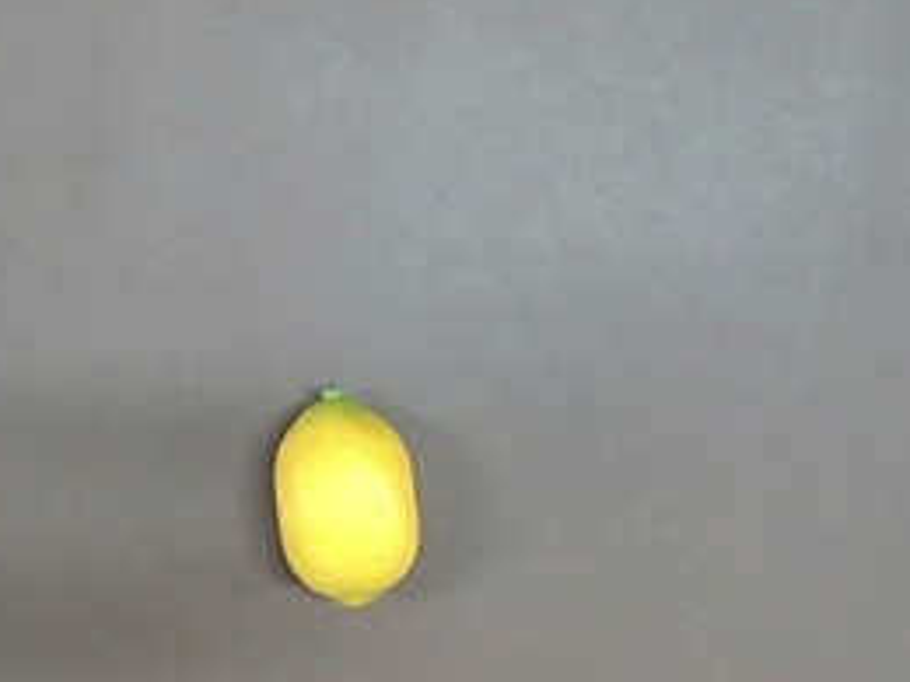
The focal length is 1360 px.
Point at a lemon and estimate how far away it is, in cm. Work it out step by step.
Position in the image: (348, 519)
Edges: (330, 389), (359, 603)
Size in pixels = sqrt((359 - 330)^2 + (603 - 389)^2) = 216 px
True size: about 9.2 cm
Depth = focal length * true size / size in pixels = 1360 * 9.2 / 216 = 57.9 cm
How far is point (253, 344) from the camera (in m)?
0.603
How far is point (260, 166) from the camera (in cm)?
59.4
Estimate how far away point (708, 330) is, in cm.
61.2
